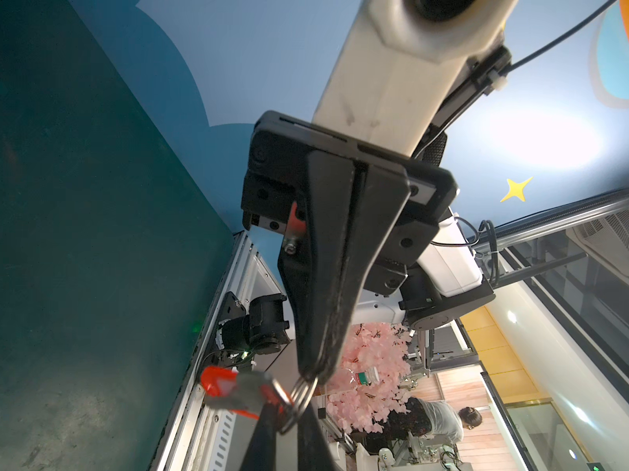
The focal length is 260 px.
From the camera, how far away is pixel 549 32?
52.4 centimetres

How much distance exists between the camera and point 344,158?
118 millimetres

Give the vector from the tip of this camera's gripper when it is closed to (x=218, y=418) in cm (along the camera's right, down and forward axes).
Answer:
(-14.8, 22.4, 31.3)

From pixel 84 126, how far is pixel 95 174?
7.0 centimetres

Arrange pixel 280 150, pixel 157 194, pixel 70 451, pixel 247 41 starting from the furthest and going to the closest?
1. pixel 247 41
2. pixel 157 194
3. pixel 70 451
4. pixel 280 150

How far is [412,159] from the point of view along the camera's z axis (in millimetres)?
136

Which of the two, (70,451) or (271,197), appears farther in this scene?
(70,451)

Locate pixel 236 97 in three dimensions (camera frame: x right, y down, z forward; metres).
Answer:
(-0.163, -0.260, 0.552)

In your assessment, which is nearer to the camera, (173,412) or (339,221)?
(339,221)

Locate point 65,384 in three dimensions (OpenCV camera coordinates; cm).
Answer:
(-25.6, 14.2, 23.2)

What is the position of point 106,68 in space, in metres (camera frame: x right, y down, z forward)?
(-0.360, -0.269, 0.446)

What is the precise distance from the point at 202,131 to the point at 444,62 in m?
0.582

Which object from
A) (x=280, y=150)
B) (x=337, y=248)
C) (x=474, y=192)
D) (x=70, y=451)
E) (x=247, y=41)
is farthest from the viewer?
(x=474, y=192)

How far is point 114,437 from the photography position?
256 millimetres

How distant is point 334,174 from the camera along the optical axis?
4.45 inches

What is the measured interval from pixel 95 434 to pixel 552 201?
3.141ft

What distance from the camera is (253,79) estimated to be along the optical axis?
540mm

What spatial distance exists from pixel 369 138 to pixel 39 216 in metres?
0.362

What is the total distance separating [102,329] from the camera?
0.938ft

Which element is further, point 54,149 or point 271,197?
point 54,149

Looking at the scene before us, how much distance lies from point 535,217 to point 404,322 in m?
0.528

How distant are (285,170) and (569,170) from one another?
792 millimetres

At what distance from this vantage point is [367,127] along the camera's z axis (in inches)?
4.94

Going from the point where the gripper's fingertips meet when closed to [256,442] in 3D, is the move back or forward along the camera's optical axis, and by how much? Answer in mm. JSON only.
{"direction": "back", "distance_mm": 21}

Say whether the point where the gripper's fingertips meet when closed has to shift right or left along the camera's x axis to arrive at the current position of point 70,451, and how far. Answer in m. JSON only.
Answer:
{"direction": "left", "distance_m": 0.229}

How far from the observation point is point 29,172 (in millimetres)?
274

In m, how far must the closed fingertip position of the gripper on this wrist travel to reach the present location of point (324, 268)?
0.051
